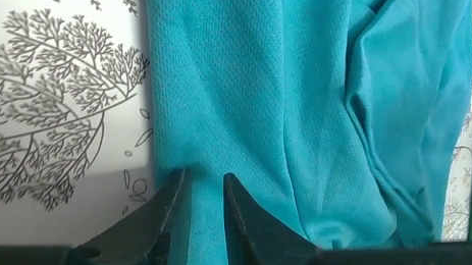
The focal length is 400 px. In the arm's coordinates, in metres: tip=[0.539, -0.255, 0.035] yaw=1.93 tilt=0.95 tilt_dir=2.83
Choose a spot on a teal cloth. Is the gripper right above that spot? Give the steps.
Teal cloth: pixel (312, 51)
Where the gripper would land: (195, 177)
Error right in the picture: about 0.057 m
Error up in the picture: about 0.048 m
Picture right, in the arm's axes = (cos(yaw), sin(yaw)) = (cos(1.93), sin(1.93)) = (-0.352, 0.936)
Picture up, in the arm's axes = (-sin(yaw), cos(yaw)) = (-0.936, -0.352)
Move = error right * picture right + error up * picture up = 0.057 * (-0.352, 0.936) + 0.048 * (-0.936, -0.352) = (-0.065, 0.036) m
Goal = tip + move = (0.539, -0.255) + (-0.065, 0.036) = (0.474, -0.219) m
Distance to move = sqrt((-0.065)^2 + 0.036^2) = 0.074 m
Lined up (within 0.02 m)? 0.074 >= 0.02, so no
